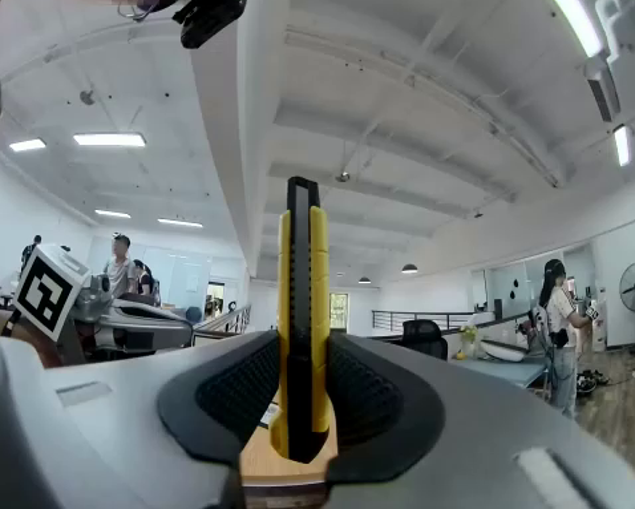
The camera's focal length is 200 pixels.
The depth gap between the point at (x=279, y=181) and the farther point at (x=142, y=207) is 91 centimeters.
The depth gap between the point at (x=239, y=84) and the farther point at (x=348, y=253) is 605 centimeters.
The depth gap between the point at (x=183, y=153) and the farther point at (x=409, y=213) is 222 centimeters.
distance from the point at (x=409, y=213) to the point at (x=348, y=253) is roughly 240 centimeters
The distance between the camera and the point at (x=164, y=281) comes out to 497 centimeters.
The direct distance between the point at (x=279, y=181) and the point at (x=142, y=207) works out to 485 centimeters.
